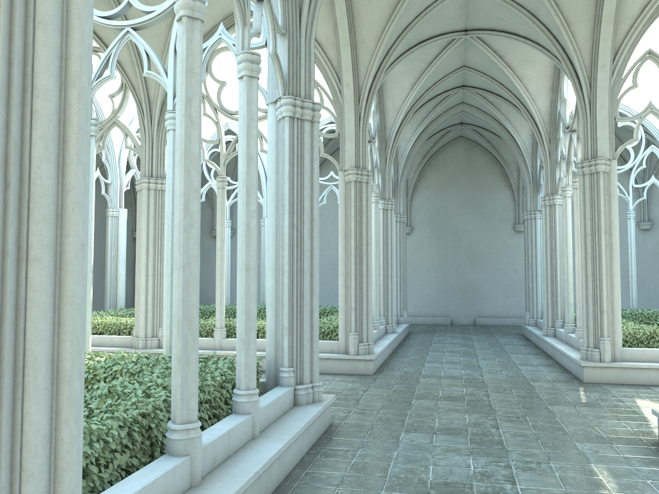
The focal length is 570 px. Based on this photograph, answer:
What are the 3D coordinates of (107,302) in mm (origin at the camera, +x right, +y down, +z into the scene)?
(-6841, 1713, 17559)

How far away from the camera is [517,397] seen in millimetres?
8971

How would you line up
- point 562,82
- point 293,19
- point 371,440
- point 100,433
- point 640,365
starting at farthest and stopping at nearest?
point 562,82
point 640,365
point 293,19
point 371,440
point 100,433

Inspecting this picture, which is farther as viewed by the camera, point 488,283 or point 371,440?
point 488,283

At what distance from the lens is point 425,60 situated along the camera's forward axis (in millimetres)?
14598

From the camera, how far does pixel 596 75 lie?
10.5 meters

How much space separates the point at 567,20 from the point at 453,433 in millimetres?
7787

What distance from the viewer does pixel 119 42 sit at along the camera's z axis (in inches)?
305

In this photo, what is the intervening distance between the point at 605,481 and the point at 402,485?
1.88 metres

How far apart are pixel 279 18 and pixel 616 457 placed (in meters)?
6.20

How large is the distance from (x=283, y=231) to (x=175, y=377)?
2.97 meters

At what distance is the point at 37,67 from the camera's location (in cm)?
250

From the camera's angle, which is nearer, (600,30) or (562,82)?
(600,30)

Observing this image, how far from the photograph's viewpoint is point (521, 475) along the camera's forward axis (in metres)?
5.39

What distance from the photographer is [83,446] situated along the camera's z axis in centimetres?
355

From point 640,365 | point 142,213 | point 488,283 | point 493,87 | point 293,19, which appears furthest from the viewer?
point 488,283

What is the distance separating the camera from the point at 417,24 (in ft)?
38.2

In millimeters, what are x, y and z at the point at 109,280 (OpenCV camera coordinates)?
(-6784, 1043, 17616)

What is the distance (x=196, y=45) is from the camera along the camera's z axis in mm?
4320

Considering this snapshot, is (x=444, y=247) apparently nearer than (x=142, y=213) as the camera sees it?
No

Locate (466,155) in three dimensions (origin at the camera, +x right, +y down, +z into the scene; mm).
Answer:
(5680, -3809, 23705)

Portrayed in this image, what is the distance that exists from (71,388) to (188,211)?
1.93 m

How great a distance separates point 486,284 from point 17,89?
2229cm
